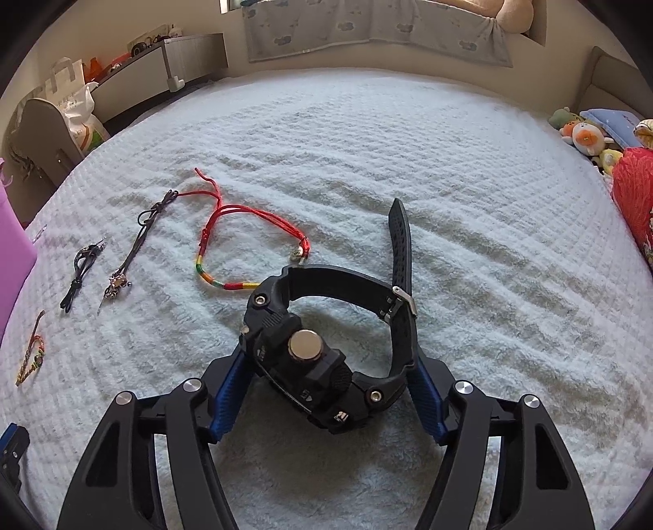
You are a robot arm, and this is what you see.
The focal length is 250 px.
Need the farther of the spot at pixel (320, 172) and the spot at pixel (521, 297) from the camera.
the spot at pixel (320, 172)
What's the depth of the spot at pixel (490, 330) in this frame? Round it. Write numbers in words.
twelve centimetres
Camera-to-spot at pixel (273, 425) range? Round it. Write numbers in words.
nine centimetres
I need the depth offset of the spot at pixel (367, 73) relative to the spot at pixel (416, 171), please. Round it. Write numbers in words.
forty centimetres
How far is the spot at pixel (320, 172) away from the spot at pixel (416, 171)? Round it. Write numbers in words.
nine centimetres
